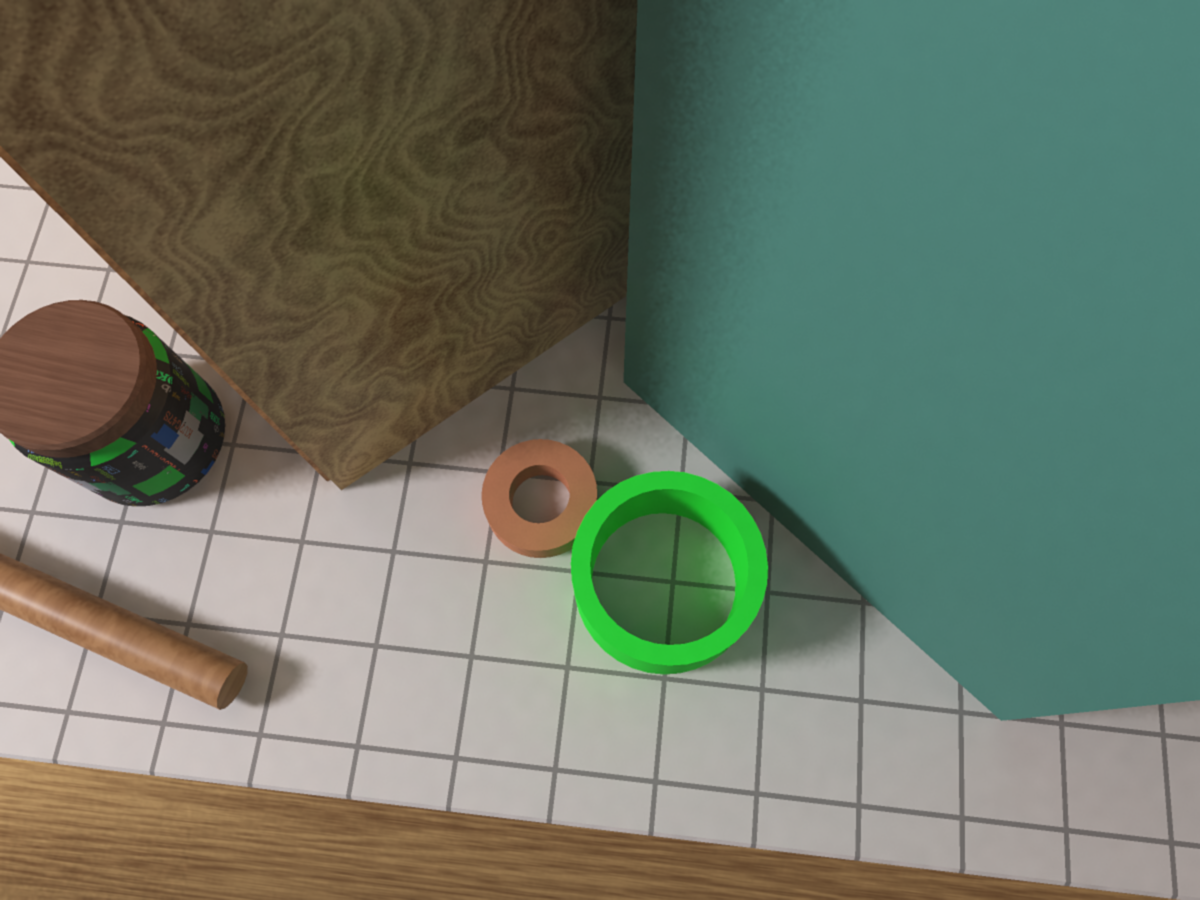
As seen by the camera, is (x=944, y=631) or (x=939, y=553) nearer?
(x=939, y=553)

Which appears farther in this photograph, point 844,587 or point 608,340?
point 608,340

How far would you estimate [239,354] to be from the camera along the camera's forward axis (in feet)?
1.15

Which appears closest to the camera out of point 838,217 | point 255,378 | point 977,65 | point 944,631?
point 977,65

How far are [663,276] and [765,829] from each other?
27.1cm

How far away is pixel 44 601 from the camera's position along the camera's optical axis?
1.530 feet

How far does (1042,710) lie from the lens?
16.47 inches

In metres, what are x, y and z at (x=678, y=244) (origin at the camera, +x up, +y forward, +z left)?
(0.078, 0.354, -0.030)

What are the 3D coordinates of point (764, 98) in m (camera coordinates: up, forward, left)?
(0.096, 0.253, -0.045)

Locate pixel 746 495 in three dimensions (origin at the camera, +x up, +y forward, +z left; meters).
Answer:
(-0.025, 0.507, -0.080)

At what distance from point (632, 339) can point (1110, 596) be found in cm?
24.4

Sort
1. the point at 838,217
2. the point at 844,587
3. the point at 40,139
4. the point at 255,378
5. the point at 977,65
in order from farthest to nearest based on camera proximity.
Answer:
the point at 844,587
the point at 255,378
the point at 838,217
the point at 40,139
the point at 977,65

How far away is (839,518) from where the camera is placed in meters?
0.43

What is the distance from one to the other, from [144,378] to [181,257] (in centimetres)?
16.4

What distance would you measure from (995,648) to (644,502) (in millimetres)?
176

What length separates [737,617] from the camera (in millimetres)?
438

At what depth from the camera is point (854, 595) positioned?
0.49 m

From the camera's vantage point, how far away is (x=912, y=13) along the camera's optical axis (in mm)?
196

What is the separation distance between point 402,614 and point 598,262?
0.21 m

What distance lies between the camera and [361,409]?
1.474ft

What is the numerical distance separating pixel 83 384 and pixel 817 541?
362 mm

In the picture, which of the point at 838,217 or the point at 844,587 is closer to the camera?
the point at 838,217

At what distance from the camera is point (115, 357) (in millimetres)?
433
